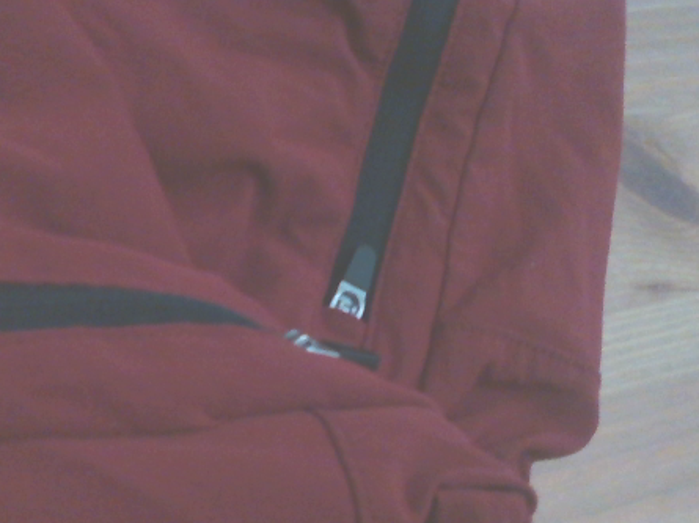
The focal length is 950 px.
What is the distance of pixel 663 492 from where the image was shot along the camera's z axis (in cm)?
22.5

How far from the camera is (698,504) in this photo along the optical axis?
228mm

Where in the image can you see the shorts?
[110, 145]

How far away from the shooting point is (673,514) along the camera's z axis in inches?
8.83

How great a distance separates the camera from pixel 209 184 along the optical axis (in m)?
0.189
